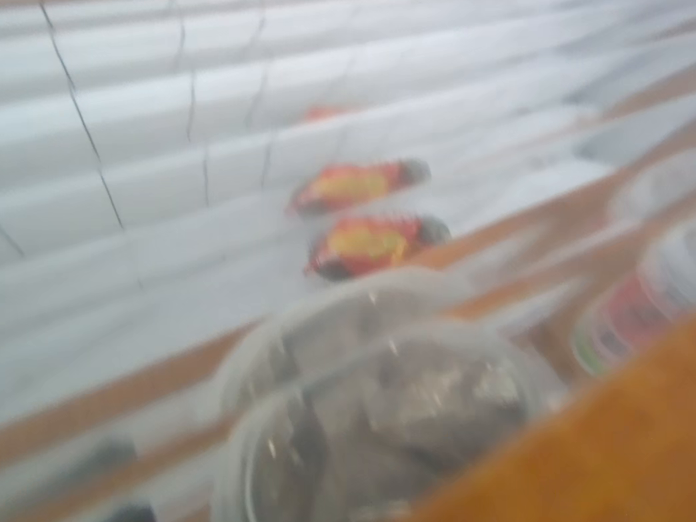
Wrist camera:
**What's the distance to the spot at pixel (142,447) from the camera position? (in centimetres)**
~10.0 cm

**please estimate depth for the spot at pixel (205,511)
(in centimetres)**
~9.2 cm

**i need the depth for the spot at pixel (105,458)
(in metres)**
~0.101 m

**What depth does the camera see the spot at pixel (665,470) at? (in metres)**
~0.078 m

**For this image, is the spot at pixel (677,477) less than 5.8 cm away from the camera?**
No

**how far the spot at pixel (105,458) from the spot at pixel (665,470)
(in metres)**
~0.109 m

